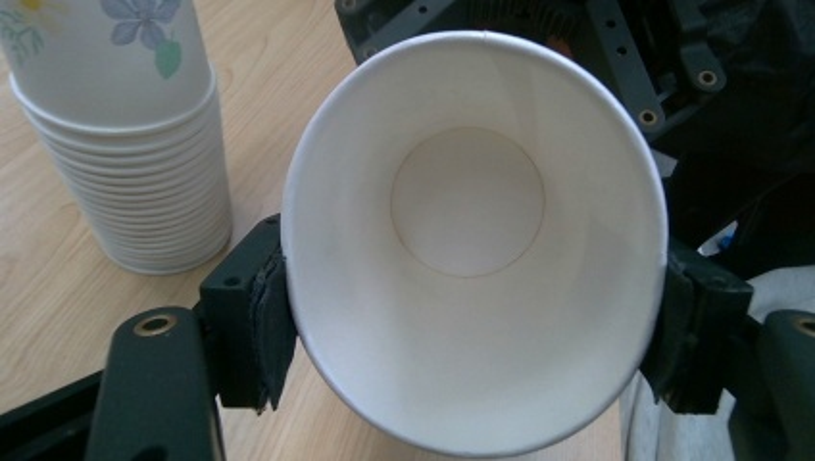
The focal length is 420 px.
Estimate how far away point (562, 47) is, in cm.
14.0
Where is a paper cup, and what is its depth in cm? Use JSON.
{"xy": [475, 252], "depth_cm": 11.4}
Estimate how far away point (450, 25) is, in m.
0.137
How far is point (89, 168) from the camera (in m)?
0.167
